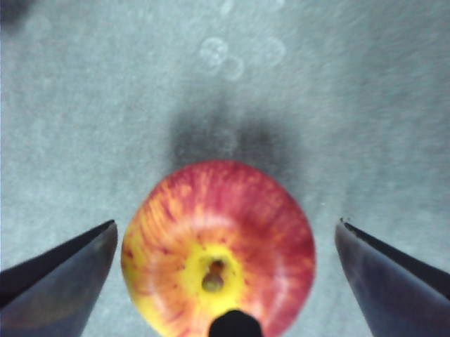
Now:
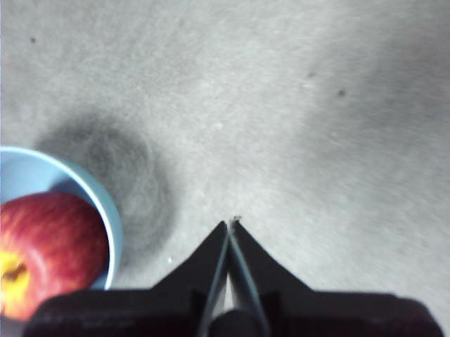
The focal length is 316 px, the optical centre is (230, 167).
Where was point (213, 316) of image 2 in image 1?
on the gripper
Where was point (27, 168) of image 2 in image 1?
out of view
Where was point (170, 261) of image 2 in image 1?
out of view
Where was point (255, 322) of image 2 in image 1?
on the gripper
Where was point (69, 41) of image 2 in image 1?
out of view
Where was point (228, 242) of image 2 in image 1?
on the gripper
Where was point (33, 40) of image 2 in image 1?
out of view
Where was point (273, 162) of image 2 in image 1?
out of view
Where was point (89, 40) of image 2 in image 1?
out of view
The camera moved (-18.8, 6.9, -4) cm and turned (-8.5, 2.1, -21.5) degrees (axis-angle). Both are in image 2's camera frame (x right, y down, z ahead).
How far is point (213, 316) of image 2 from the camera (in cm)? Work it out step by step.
In image 1: it moves with the camera, so can't triangulate
Depth: about 8.7 cm
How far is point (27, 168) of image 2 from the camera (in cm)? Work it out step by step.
In image 1: out of view, so can't triangulate
Depth: about 21.8 cm
